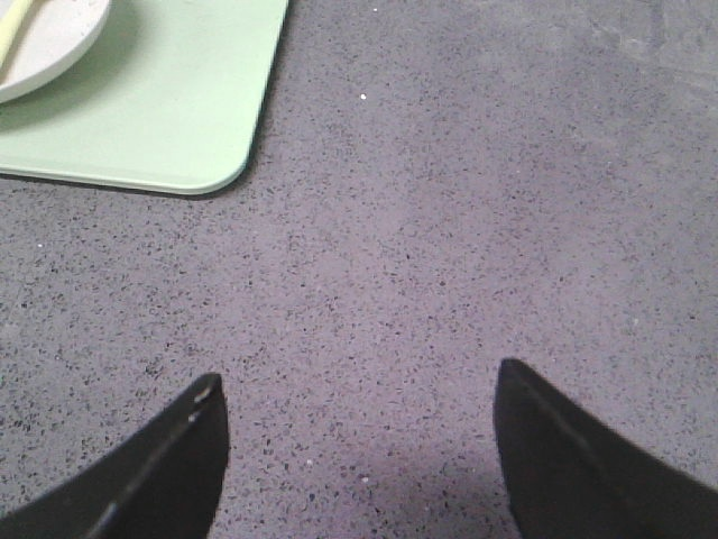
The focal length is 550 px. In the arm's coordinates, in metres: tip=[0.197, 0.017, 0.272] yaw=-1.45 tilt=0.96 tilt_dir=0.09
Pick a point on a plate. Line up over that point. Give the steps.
Plate: pixel (58, 30)
Where the gripper would land: (357, 533)
Error right in the picture ~ -0.211 m
Error up in the picture ~ 0.324 m
Picture right, in the arm's axes = (cos(yaw), sin(yaw)) = (cos(-1.45), sin(-1.45)) = (0.121, -0.993)
Picture up, in the arm's axes = (-sin(yaw), cos(yaw)) = (0.993, 0.121)
Move = error right * picture right + error up * picture up = -0.211 * (0.121, -0.993) + 0.324 * (0.993, 0.121) = (0.296, 0.249) m
New position = tip + move = (0.197, 0.017) + (0.296, 0.249) = (0.493, 0.266) m
Length of the move = sqrt(0.296**2 + 0.249**2) = 0.387 m
Lined up before the move (within 0.02 m)? 0.387 >= 0.02, so no
